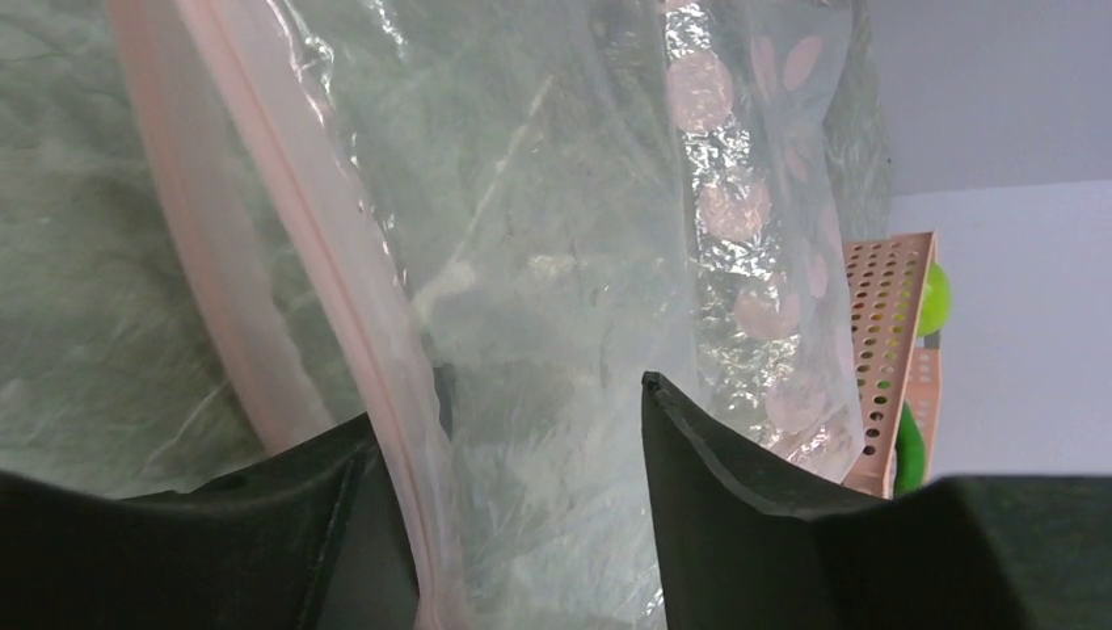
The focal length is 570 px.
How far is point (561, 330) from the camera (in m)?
0.218
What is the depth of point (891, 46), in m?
0.640
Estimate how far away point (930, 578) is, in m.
0.037
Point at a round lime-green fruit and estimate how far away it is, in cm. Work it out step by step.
Position in the image: (936, 292)
Opposite edges: (931, 333), (942, 270)
Apparent size = sqrt((942 - 931)^2 + (333 - 270)^2) = 64 px
Actual size ≈ 5.8 cm
Depth = focal length * actual size / apparent size = 570 * 5.8 / 64 = 51.7 cm
